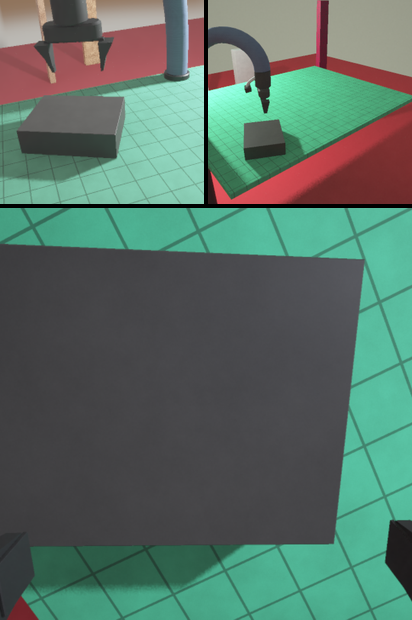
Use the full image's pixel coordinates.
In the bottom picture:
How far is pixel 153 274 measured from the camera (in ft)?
0.656

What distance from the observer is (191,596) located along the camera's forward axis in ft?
1.061

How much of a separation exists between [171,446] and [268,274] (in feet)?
0.390

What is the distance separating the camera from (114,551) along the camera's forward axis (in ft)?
1.024

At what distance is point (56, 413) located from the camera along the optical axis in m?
0.217

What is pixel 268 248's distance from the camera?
259mm

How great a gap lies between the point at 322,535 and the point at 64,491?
0.174m

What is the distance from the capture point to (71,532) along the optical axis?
0.234m

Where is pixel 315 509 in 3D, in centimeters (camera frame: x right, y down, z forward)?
(7.5, 6.4, 23.3)

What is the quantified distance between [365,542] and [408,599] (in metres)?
0.079

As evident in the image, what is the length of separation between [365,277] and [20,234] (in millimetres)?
257

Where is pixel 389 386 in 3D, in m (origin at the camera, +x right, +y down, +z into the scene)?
(0.152, -0.022, 0.283)

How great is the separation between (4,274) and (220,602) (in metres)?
0.309

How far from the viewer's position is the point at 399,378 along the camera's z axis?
0.282 meters

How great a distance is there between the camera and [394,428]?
29.1 centimetres

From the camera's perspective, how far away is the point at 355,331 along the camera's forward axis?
0.683 ft

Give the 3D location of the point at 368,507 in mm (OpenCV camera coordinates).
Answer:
(146, 84, 306)

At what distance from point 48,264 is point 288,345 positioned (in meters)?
0.144
